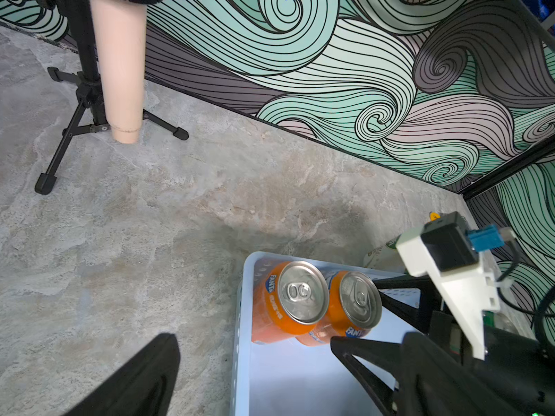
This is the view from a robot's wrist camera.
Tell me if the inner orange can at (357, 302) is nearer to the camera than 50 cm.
yep
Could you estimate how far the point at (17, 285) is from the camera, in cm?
Looks like 23.0 cm.
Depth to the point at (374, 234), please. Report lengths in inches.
Roughly 18.6 in from the viewpoint.
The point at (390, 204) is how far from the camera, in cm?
Its depth is about 54.9 cm.
